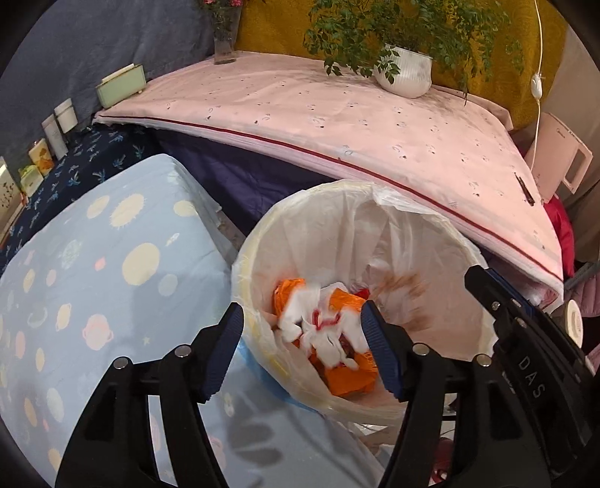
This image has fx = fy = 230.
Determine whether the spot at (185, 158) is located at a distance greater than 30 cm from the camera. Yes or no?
Yes
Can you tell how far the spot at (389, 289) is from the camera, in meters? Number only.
0.339
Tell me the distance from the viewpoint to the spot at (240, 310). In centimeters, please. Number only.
11.1
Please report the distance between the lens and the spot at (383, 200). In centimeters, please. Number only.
25.2
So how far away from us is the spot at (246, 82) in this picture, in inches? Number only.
19.2
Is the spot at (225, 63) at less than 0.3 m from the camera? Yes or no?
No
